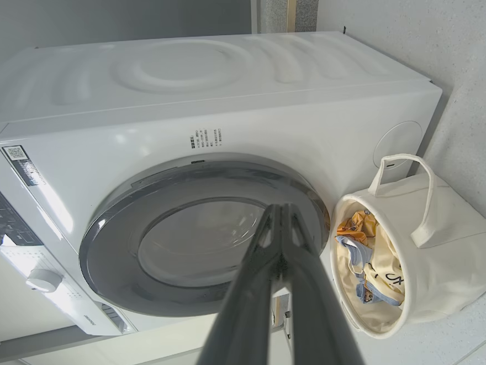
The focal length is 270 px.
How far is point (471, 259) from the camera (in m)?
0.421
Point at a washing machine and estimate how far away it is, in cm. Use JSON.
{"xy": [120, 149], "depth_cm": 39.5}
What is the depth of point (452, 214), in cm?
45.5
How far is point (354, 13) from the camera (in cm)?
82.0
